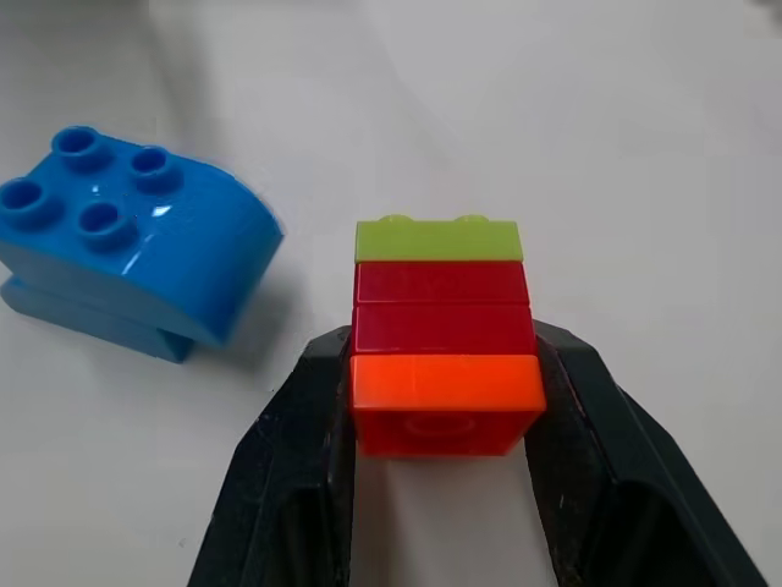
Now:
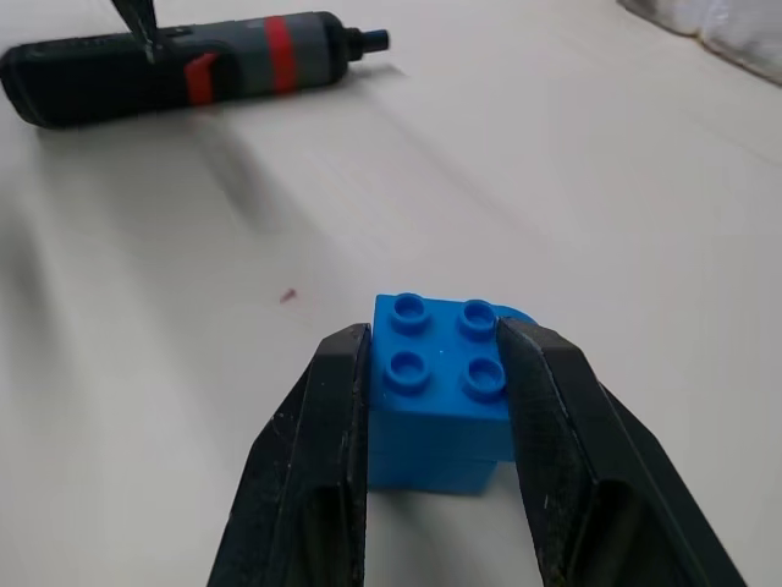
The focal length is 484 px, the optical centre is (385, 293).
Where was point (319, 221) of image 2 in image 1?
[211, 110]
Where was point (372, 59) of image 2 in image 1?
out of view
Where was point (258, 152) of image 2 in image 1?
[186, 26]
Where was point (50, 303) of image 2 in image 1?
out of view
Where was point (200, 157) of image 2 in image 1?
[122, 18]
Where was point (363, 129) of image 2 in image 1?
[313, 26]
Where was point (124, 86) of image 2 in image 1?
out of view
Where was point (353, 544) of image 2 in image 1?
on the gripper
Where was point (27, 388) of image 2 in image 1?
out of view
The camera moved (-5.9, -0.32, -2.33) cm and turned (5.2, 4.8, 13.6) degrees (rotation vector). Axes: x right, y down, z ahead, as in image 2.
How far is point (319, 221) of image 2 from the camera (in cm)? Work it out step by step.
In image 1: (211, 110)
Lens distortion: small
Corrected for the turn = (211, 110) rotated by (-5.2, -4.8, -13.6) degrees = (135, 203)
Disparity in x = 135 - 319 = -184 px
Pixels from centre = 135 - 385 = -250 px
Depth = (focal length × move right - pixels from centre × move ahead) / disparity = (484 × (-5.9) - (-250) × (-2.33)) / (-184) = (-2855.6 - 582.5) / (-184) = -3438.1 / (-184) = 18.7 cm
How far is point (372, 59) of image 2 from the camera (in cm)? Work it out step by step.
In image 1: out of view, so can't triangulate
Depth by eye ≈ 26.6 cm
